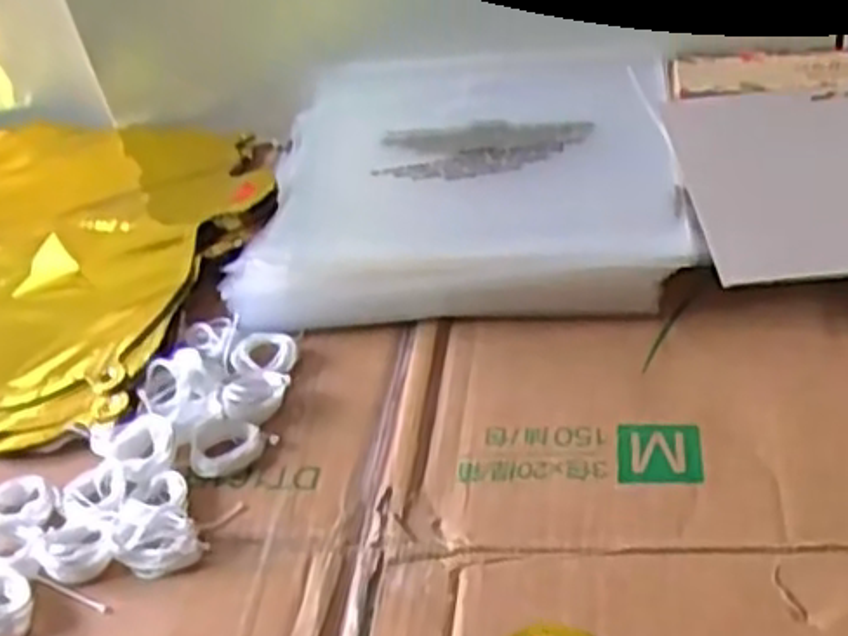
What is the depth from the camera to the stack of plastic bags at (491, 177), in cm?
56.7
